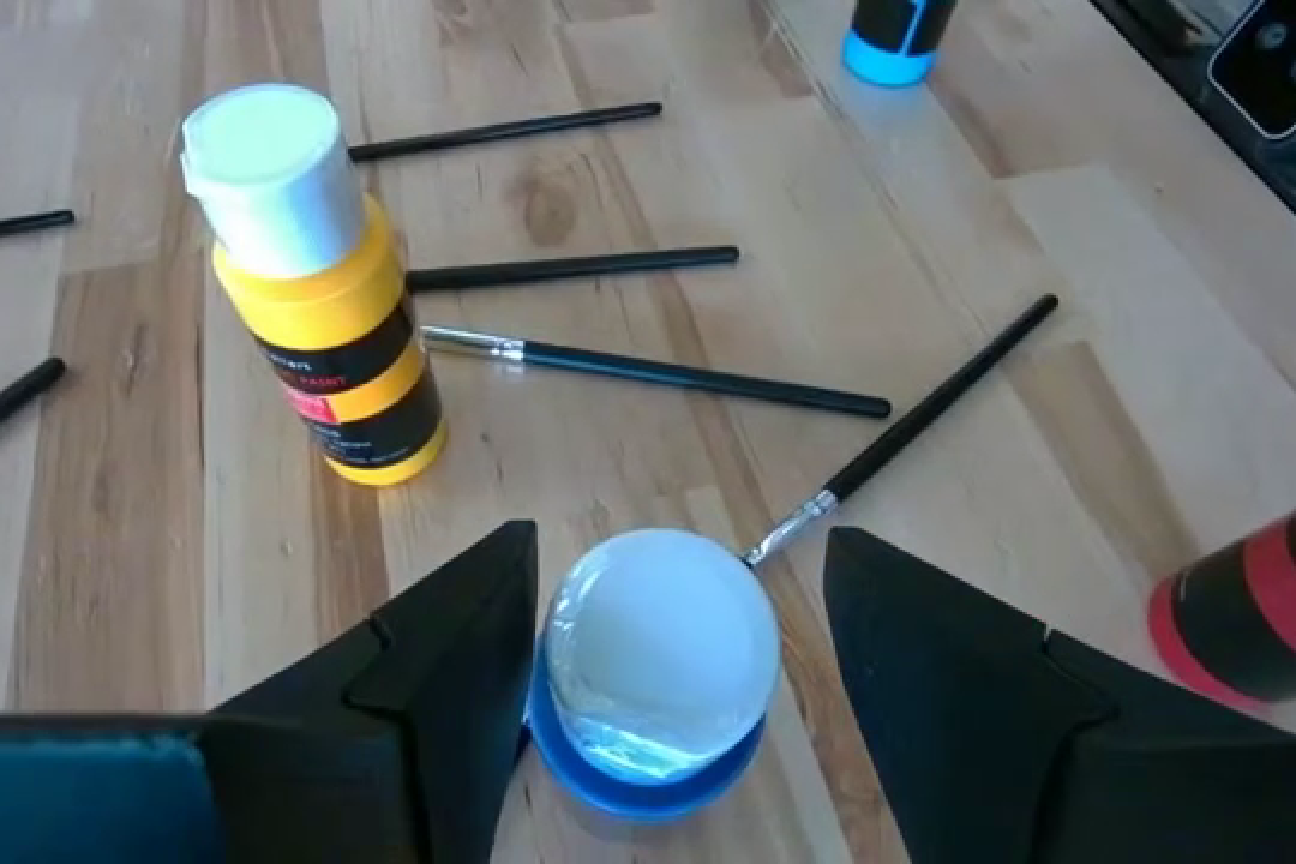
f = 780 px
Suppose a toy car drives from the white cap @ column 270, row 178 straight to the photo's right side. Does it have to cross the middle of the photo?
yes
With pixel columns counted from the left edge, is the white cap @ column 270, row 178's column minus the centre column positive or negative?
negative
